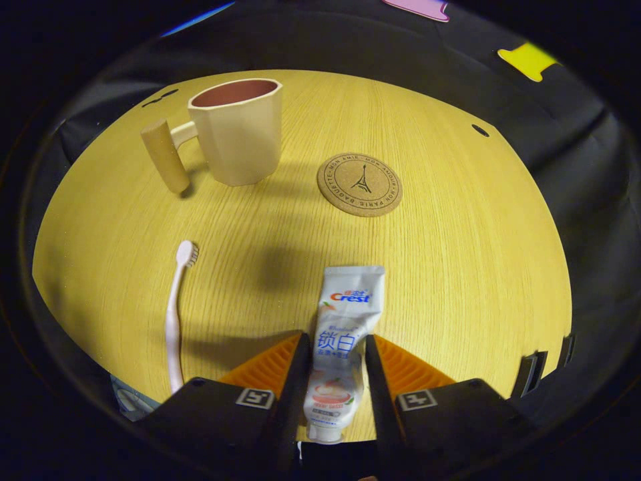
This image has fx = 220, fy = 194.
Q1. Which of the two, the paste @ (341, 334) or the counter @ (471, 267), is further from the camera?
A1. The counter

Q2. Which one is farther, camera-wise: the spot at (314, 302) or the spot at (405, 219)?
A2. The spot at (405, 219)

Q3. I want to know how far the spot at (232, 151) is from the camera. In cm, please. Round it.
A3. 16cm

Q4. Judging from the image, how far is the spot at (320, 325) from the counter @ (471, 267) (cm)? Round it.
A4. 18cm

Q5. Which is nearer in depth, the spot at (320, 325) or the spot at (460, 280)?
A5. The spot at (320, 325)

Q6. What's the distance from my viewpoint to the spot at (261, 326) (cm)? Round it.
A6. 15cm

